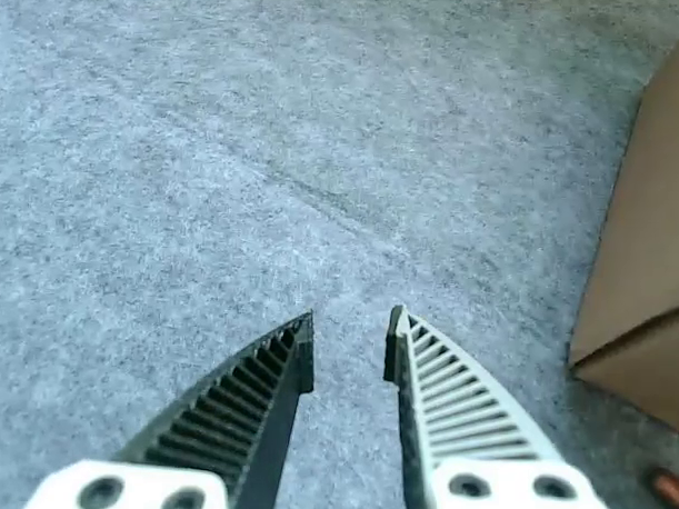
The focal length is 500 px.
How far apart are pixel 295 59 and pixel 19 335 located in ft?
0.52

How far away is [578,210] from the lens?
0.21 meters

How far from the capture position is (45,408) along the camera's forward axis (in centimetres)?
14.8

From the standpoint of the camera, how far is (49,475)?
14.0 centimetres

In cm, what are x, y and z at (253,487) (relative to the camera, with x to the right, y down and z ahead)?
(-1.4, 3.9, 8.6)

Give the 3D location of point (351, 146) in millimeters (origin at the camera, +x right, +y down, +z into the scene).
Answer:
(5, -46, 212)

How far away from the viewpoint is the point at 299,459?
0.15 m

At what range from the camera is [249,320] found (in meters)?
0.17

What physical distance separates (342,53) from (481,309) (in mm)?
139

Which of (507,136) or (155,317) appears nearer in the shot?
(155,317)

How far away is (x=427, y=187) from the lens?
0.20 m

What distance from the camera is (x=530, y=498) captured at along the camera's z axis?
7.1 cm

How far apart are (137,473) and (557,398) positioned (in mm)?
140

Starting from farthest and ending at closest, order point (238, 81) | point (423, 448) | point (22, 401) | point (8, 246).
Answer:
point (238, 81) → point (8, 246) → point (22, 401) → point (423, 448)

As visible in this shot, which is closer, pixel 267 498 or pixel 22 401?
pixel 267 498

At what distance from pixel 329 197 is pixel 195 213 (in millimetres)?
52

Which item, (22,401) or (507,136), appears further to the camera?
(507,136)

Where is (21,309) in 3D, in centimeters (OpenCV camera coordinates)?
(-10.2, 1.8, 16.2)

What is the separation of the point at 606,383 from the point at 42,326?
7.25 inches

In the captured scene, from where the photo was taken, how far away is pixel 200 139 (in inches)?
8.04

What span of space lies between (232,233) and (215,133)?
0.05 m

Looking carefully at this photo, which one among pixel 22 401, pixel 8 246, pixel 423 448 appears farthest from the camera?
pixel 8 246

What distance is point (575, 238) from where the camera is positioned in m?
0.20
